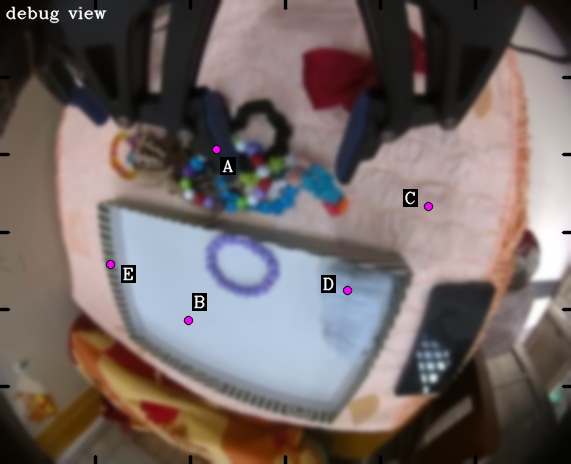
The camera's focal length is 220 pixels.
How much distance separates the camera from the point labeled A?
3.5 inches or so.
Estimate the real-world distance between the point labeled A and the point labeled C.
5.9 inches or so.
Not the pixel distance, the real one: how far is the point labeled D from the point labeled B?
Around 8.2 inches.
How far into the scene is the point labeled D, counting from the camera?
I'd estimate 5.5 inches.
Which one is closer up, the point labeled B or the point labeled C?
The point labeled C, it seems.
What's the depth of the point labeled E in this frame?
Depth: 8.9 inches.
